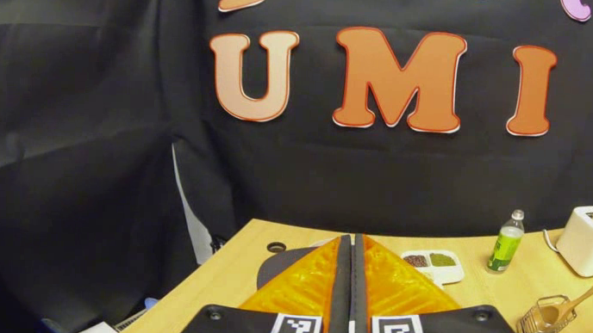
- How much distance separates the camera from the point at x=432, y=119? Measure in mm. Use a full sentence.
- The camera is separated from the point at x=432, y=119 by 675 millimetres.
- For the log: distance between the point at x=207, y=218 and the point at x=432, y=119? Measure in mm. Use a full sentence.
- Between the point at x=207, y=218 and the point at x=432, y=119, the distance is 1040 millimetres.
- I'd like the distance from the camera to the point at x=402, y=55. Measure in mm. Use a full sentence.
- The estimated depth of the point at x=402, y=55 from the camera is 637 millimetres.
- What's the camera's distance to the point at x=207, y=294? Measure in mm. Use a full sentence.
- Seen from the camera, the point at x=207, y=294 lies at a depth of 575 millimetres.
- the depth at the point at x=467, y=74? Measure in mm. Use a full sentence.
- The camera sees the point at x=467, y=74 at a depth of 597 millimetres.
